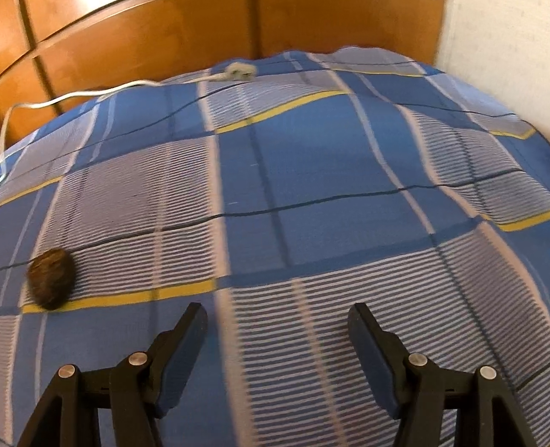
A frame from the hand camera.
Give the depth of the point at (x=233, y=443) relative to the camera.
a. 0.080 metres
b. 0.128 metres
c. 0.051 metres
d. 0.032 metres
a
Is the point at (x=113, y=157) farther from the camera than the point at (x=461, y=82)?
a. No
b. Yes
a
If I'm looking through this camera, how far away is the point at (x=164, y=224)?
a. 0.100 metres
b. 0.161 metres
b
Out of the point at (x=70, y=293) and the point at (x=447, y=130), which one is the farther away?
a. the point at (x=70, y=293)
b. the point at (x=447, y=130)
b
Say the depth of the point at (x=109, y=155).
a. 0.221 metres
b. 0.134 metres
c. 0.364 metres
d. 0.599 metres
a
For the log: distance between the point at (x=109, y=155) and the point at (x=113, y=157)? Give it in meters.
0.009 metres
